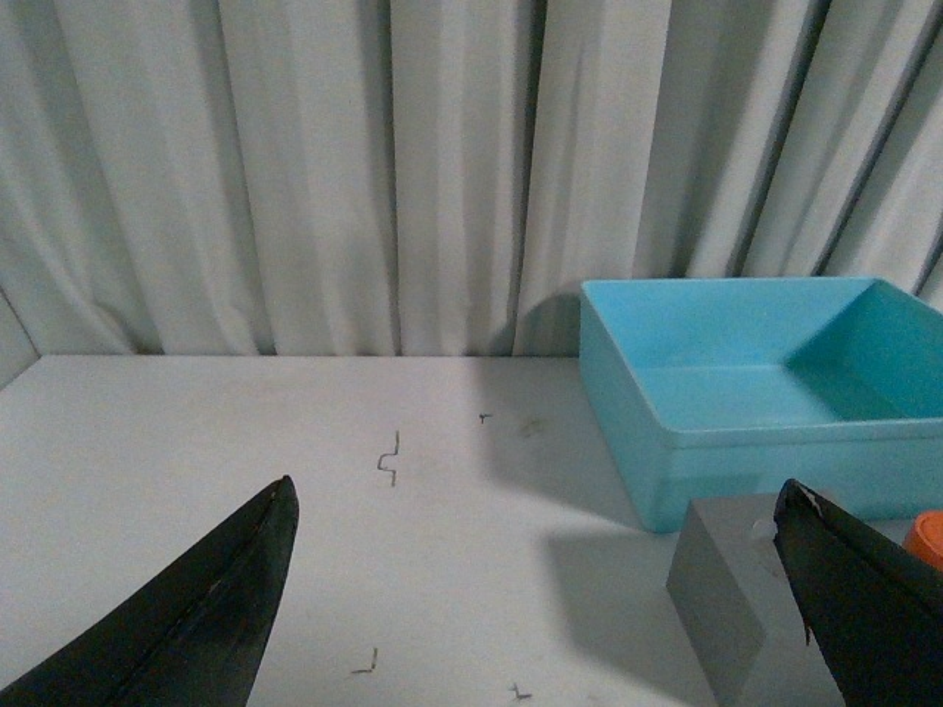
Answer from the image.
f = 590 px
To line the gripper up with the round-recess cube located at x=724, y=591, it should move 126 millimetres to the right and 192 millimetres down.
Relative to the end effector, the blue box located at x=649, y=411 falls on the right.
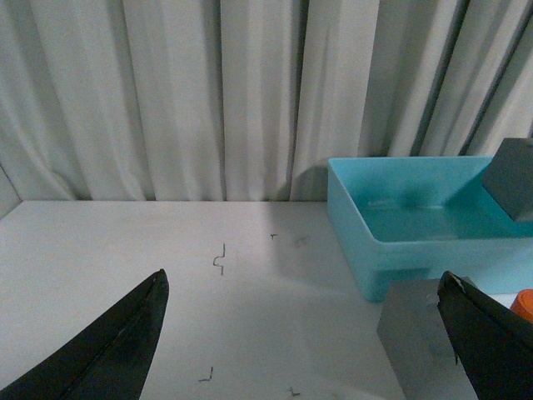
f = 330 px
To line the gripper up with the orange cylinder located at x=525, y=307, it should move 246 millimetres to the right and 181 millimetres down.
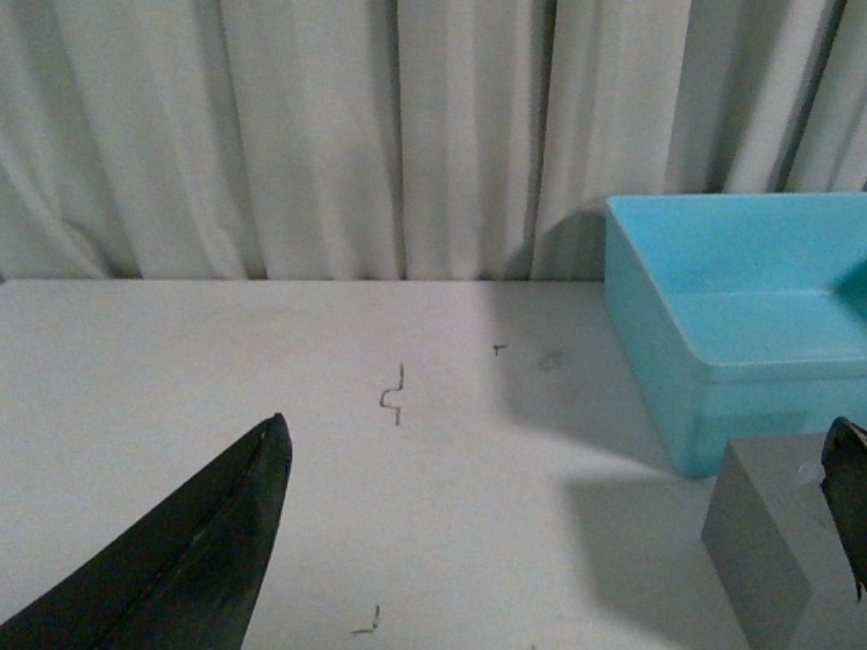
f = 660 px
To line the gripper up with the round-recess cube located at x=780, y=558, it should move 128 millimetres to the right and 188 millimetres down.
